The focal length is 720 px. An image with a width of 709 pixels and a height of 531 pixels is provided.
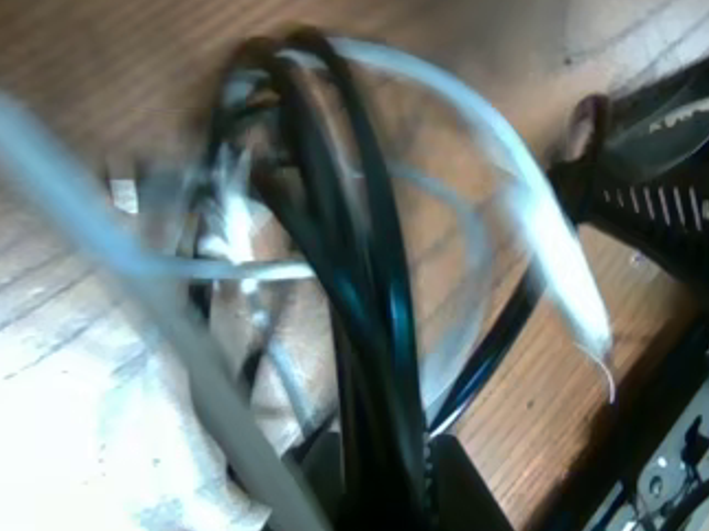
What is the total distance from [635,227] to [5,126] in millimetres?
175

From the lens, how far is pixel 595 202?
0.707ft

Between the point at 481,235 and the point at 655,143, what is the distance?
0.345ft

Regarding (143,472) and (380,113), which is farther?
(380,113)

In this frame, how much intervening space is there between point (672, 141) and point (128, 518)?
0.620 ft

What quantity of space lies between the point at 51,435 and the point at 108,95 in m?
0.095

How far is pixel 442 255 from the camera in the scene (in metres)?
0.274

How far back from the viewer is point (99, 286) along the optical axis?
20.3 centimetres

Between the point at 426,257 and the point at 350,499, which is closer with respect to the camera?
the point at 350,499

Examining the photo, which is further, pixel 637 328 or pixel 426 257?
pixel 637 328

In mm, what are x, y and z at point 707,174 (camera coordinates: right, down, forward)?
(87, -22, 169)

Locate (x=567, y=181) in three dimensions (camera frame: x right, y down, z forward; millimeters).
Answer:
(68, -27, 221)

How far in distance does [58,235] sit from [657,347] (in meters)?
0.293

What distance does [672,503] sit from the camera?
1.115 ft

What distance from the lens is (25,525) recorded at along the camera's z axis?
8.03 inches

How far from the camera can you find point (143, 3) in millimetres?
195

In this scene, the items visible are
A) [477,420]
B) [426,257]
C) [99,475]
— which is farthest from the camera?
[477,420]

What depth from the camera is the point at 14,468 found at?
20.0cm

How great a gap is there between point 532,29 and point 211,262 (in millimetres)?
161

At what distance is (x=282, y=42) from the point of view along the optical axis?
22.1cm

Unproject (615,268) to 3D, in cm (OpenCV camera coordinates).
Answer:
(12.5, 0.1, 33.4)

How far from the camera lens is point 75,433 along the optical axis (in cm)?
20.7

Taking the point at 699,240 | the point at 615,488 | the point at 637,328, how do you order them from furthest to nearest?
the point at 637,328 > the point at 615,488 > the point at 699,240
